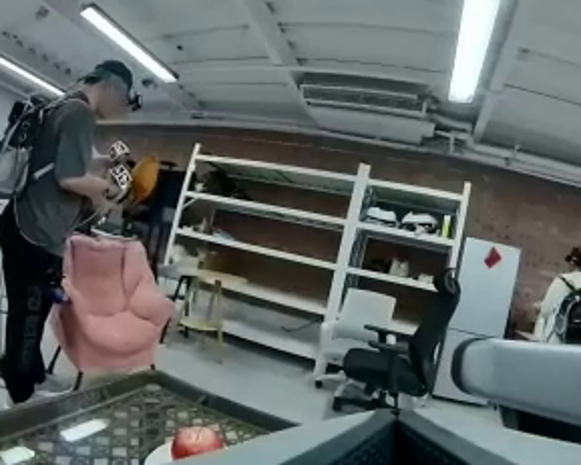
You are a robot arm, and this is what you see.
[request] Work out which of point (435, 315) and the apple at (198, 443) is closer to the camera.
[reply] apple at (198, 443)
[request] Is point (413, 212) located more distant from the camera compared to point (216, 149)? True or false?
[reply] false
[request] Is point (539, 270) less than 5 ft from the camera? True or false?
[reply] false
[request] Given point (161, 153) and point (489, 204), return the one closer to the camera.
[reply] point (489, 204)
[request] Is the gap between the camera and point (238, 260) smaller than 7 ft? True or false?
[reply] false
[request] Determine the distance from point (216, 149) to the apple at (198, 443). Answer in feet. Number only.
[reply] 14.8
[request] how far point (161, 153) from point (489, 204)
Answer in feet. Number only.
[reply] 15.8
